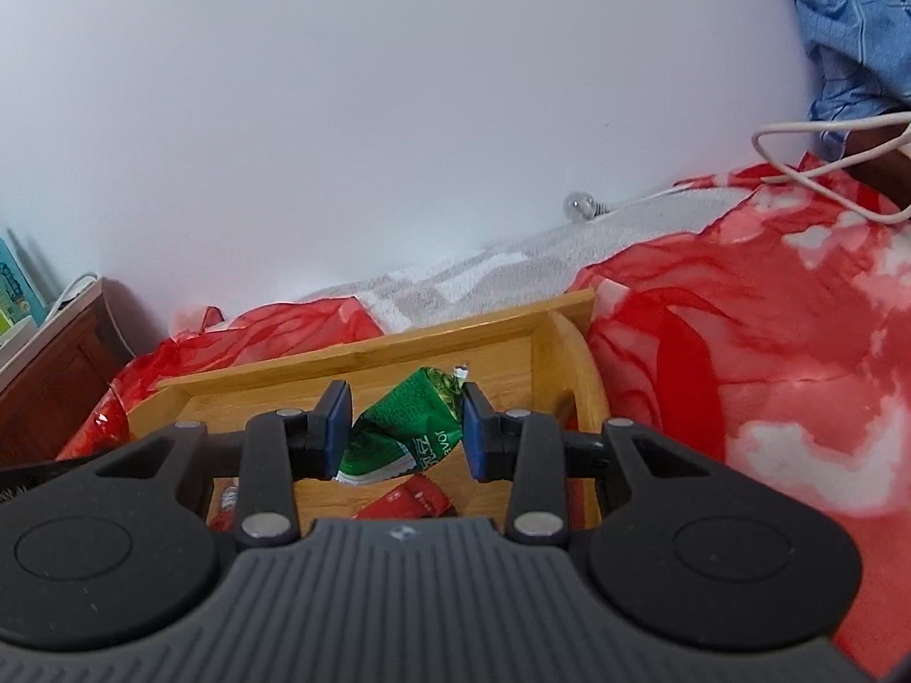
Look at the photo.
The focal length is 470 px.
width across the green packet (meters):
0.025
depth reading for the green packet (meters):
0.130
